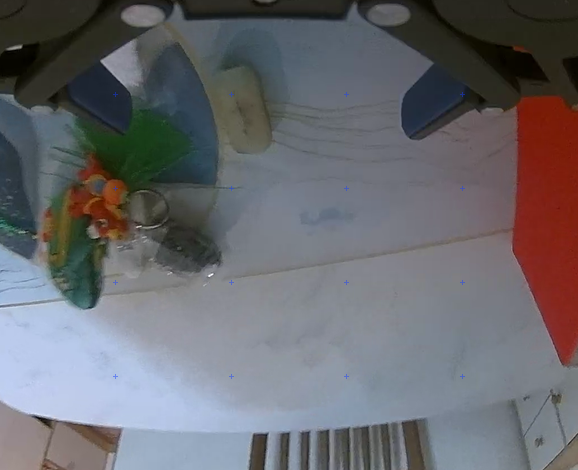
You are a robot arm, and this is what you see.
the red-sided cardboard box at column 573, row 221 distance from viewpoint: 176 mm
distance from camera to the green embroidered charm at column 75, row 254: 240 mm
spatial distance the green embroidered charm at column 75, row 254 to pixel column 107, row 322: 145 mm
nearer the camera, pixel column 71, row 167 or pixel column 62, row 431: pixel column 71, row 167
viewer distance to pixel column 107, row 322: 361 mm
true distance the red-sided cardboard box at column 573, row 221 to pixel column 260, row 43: 184 mm
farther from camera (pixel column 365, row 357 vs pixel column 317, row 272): pixel column 365, row 357
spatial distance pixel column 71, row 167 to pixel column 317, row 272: 190 mm
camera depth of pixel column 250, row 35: 194 mm
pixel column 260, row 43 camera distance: 198 mm
